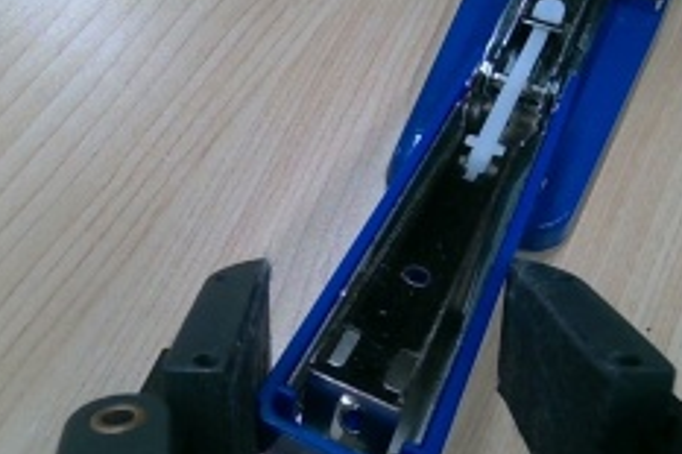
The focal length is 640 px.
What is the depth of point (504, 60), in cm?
15.0
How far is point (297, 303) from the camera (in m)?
0.162
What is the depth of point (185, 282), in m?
0.166
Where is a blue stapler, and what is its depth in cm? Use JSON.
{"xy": [548, 39], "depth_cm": 15.6}
